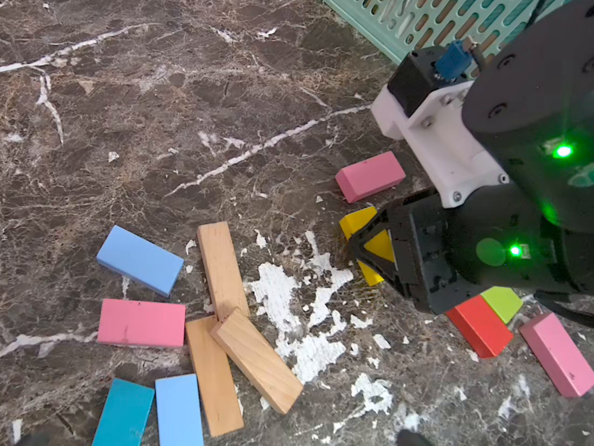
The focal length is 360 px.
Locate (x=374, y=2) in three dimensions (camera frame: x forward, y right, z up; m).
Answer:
(0.432, 0.077, 0.222)

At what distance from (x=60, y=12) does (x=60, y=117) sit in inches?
4.69

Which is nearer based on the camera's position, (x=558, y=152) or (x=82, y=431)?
(x=558, y=152)

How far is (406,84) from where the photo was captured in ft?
0.836

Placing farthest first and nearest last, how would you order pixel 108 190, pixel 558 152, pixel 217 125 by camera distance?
1. pixel 217 125
2. pixel 108 190
3. pixel 558 152

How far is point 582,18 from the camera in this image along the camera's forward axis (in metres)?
0.150

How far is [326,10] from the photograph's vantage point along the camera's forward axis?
0.458 meters

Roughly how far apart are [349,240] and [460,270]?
0.095m

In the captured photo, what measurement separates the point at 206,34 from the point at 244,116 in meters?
0.101

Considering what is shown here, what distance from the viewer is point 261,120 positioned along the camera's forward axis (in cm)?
36.3

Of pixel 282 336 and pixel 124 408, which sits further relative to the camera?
pixel 282 336

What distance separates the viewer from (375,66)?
448mm

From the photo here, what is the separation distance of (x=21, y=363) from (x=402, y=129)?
29.9 cm

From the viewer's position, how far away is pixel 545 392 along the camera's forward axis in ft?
1.167

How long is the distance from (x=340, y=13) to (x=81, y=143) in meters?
0.330

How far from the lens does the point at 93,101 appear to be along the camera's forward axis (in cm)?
30.7

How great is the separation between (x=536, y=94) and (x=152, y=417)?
261mm

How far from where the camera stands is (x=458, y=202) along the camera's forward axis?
0.238m

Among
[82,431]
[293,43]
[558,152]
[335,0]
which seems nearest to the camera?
[558,152]

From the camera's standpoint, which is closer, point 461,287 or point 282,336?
point 461,287

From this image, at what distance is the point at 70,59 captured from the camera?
31.5 centimetres

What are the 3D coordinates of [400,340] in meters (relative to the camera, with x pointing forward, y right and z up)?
(0.325, 0.083, -0.094)

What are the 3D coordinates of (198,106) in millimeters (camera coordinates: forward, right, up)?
(344, -97, 105)
